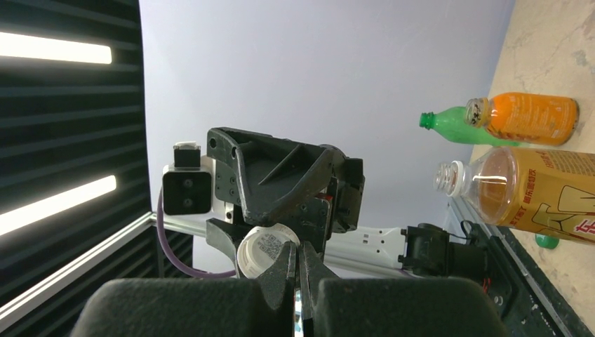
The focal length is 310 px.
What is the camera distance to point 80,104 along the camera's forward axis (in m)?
2.127

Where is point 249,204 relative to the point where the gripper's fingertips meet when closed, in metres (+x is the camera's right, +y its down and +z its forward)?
(-0.023, -0.020, 0.000)

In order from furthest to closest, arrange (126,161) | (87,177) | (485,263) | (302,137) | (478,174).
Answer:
(126,161)
(87,177)
(302,137)
(485,263)
(478,174)

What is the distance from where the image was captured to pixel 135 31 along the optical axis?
2.633 m

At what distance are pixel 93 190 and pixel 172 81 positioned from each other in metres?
1.766

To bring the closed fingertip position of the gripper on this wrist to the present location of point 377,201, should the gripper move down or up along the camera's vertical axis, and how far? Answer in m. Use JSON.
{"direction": "down", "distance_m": 0.046}

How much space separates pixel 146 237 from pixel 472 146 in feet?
9.925

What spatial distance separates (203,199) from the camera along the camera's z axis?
285 millimetres

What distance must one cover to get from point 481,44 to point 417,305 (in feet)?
2.605

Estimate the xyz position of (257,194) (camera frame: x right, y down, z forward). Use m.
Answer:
(-0.024, 0.012, 0.157)

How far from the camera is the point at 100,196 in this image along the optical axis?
91.07 inches

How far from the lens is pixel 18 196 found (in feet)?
5.734

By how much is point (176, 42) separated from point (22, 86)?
159.0 cm

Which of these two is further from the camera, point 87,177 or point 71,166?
point 87,177

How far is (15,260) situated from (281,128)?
1961 mm

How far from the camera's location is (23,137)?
1.760m

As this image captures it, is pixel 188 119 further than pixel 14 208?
No

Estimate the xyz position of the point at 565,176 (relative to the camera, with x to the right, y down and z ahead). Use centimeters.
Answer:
(18.6, 0.3, 21.3)

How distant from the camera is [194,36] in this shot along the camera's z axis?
82.2 centimetres

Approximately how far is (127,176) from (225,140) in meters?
2.763

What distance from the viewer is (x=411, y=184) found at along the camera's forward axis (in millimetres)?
806

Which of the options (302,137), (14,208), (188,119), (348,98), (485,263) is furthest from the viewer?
(14,208)

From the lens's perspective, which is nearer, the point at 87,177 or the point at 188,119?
the point at 188,119

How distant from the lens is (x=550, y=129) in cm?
37.3

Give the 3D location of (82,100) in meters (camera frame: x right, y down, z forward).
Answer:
(-1.563, -0.511, 2.136)

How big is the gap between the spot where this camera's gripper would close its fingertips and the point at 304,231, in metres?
0.082

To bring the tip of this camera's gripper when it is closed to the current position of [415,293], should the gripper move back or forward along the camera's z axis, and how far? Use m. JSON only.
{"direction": "back", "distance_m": 0.113}
